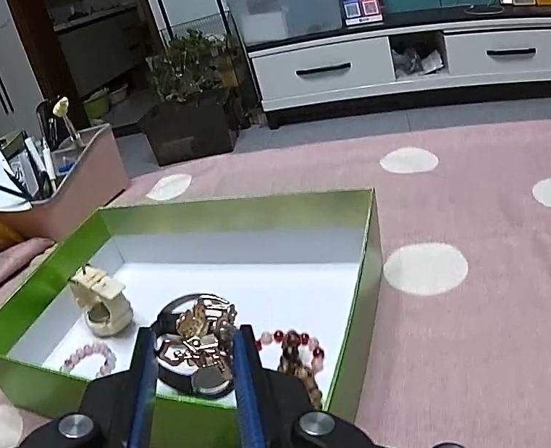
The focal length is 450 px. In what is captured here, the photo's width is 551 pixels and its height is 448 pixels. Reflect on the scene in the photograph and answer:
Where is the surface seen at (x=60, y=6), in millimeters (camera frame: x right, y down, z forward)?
(-1870, -2005, 3354)

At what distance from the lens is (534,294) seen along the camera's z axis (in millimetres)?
301

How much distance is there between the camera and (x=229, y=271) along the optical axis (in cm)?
41.2

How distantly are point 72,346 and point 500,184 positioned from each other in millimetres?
457

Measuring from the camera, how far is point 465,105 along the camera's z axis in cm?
178.5

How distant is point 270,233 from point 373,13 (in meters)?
1.675

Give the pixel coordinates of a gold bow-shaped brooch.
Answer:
(201, 329)

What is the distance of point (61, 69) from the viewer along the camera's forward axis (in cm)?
256.4

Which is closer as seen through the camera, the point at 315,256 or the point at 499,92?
the point at 315,256

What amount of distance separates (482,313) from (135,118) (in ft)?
9.632

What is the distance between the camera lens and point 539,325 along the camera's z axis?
0.904 ft

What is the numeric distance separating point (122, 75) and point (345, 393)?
383.1 cm

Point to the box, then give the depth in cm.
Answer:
[360,307], 25.3 cm

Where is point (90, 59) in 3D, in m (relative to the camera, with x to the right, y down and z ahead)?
(-1.401, -1.299, 3.087)

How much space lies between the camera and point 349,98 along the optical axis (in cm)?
185.5

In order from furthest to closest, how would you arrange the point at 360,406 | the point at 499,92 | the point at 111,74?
the point at 111,74 > the point at 499,92 > the point at 360,406

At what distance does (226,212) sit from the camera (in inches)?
15.33

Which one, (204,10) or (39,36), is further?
(39,36)

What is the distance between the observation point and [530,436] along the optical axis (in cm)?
20.9
